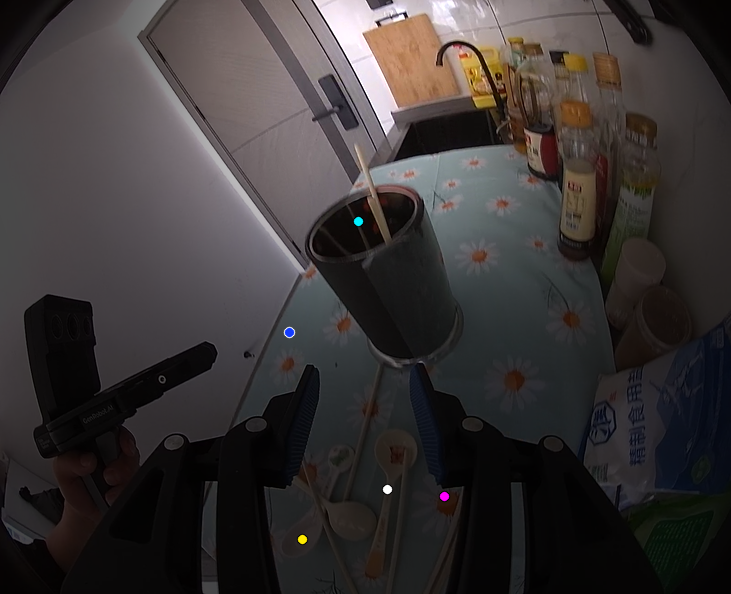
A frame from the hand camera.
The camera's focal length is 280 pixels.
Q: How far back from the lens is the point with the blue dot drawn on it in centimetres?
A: About 42.9 centimetres
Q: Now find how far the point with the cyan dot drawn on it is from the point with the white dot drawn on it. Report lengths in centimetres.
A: About 26.4 centimetres
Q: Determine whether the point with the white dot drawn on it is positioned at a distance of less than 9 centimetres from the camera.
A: No
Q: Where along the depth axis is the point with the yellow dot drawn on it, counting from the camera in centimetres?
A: About 20.0 centimetres
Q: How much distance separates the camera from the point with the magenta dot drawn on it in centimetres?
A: About 20.3 centimetres
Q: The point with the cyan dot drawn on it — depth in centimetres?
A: About 27.5 centimetres
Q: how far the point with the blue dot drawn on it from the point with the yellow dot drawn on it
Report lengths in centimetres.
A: About 30.3 centimetres
